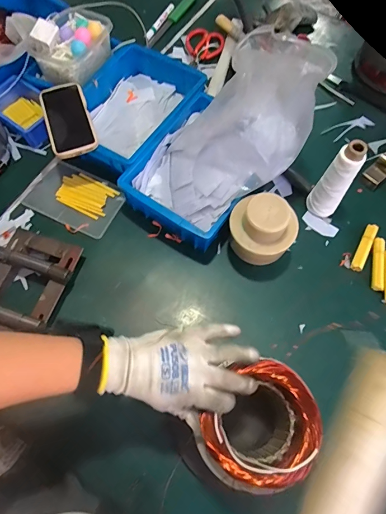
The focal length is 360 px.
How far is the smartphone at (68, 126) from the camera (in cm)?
67.2
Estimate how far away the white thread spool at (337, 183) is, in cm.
62.9
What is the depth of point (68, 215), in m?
0.699
